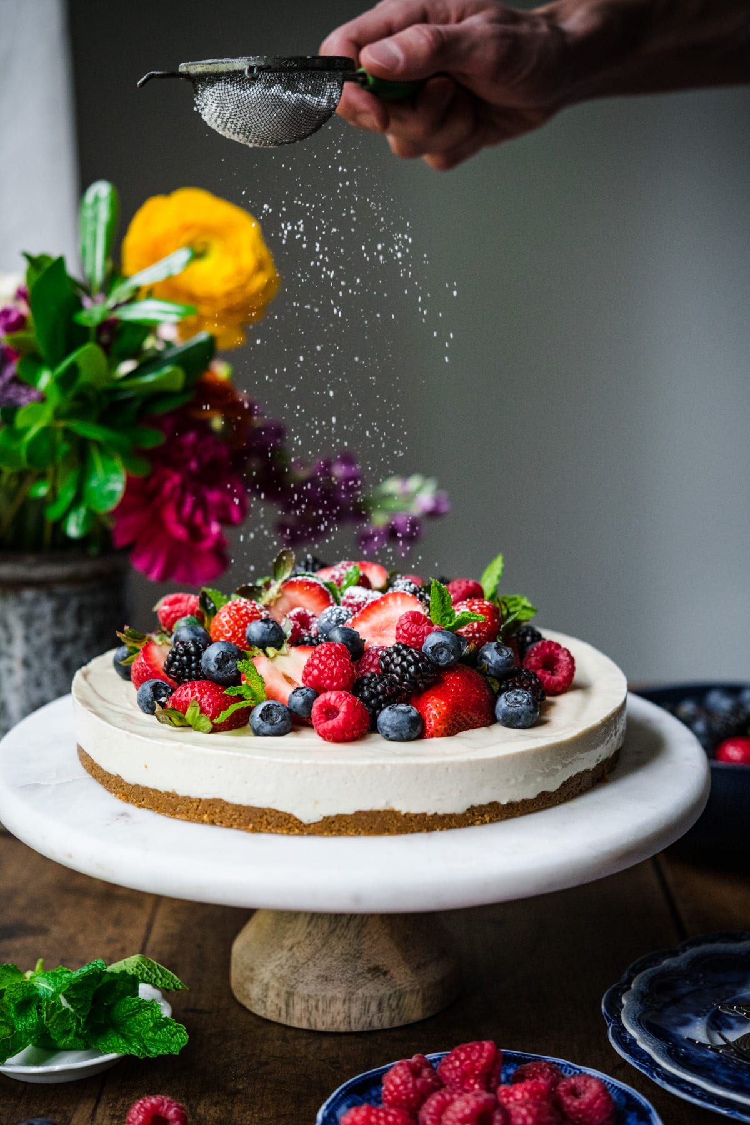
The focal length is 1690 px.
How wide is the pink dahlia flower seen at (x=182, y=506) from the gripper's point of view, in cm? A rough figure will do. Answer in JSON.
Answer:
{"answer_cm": 9}
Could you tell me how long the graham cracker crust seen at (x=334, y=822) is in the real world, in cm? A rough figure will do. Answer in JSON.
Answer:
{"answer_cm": 21}
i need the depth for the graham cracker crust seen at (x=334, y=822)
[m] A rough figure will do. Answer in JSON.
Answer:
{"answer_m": 0.66}
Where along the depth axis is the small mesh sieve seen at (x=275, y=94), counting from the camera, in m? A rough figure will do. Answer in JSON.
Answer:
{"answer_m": 0.76}
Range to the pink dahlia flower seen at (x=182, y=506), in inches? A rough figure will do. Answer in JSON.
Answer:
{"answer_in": 35}
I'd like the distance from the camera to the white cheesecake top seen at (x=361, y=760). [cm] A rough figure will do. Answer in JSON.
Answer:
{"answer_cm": 66}
